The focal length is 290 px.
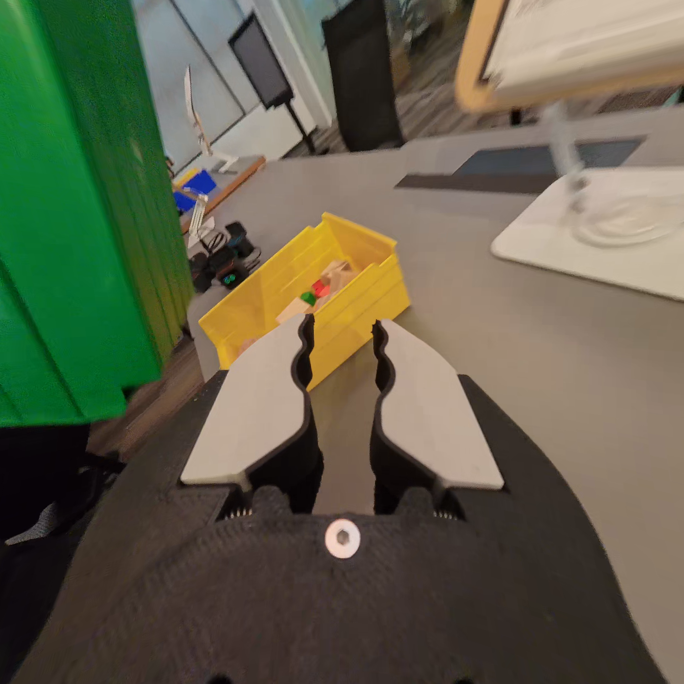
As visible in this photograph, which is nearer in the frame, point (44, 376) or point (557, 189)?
point (44, 376)

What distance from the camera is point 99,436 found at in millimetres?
2241

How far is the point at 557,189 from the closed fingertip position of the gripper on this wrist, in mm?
427

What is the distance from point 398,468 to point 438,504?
11 millimetres

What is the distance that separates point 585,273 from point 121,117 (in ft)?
1.367

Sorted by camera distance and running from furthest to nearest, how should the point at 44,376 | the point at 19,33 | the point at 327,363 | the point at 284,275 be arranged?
the point at 284,275 > the point at 327,363 > the point at 44,376 > the point at 19,33

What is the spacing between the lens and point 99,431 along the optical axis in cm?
229.3

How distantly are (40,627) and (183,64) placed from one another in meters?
5.596

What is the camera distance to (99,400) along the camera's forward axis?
18.8cm

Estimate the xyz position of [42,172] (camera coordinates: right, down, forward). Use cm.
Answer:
(-14.1, -8.0, 13.6)

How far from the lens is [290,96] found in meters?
1.527

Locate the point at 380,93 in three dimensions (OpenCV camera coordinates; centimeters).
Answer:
(14.3, -91.7, 106.1)

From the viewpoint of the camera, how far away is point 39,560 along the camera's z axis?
0.905 ft

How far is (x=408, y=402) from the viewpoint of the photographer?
0.082 metres

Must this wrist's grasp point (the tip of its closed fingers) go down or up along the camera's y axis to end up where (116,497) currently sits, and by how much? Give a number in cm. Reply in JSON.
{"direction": "down", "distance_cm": 4.1}

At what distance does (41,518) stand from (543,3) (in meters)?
0.814

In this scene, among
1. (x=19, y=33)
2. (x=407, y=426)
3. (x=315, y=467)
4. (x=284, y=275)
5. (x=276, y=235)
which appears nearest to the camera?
(x=407, y=426)

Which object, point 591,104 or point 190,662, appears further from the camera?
point 591,104

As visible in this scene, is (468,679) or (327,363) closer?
(468,679)

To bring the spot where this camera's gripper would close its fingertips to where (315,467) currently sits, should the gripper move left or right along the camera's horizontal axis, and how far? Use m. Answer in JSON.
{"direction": "left", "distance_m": 0.030}

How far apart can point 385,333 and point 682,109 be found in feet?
1.875

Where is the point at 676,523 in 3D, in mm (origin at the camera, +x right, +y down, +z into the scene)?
(208, 113, 178)

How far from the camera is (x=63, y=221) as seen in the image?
0.146 meters

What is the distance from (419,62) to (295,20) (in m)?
1.775

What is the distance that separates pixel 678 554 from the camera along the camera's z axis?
17.1 cm

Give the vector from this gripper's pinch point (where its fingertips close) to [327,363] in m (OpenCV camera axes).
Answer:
(-0.020, 0.038, 0.239)

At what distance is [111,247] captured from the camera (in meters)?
0.159
